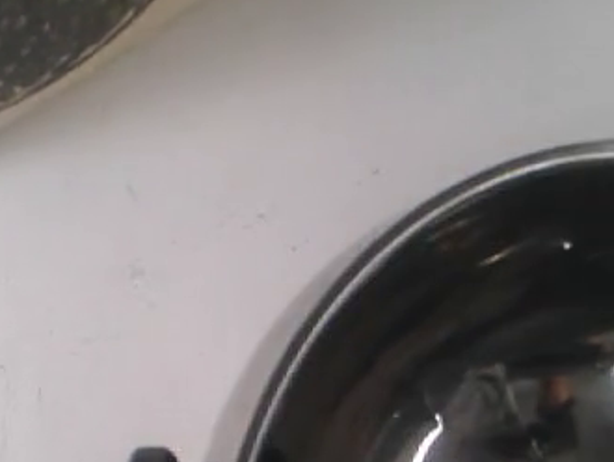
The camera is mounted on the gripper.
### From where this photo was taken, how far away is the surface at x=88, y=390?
Approx. 20.2 cm

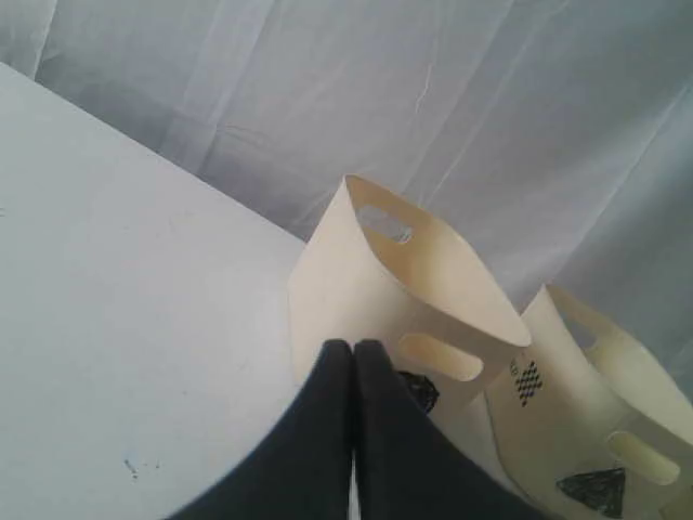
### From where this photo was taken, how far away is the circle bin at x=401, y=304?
Approx. 39.6 cm

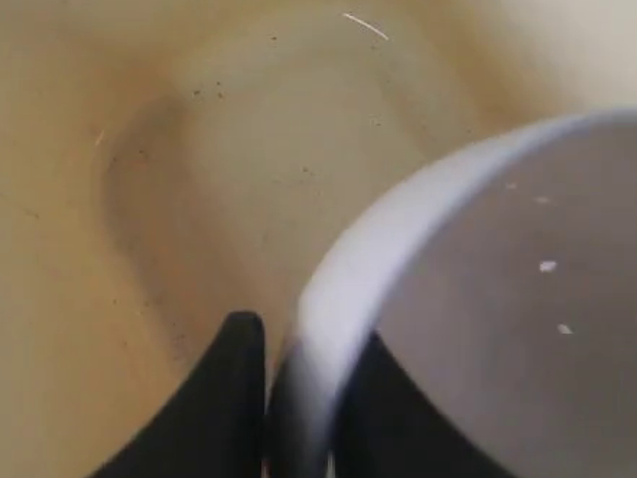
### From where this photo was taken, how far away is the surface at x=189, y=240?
Approx. 27.2 cm

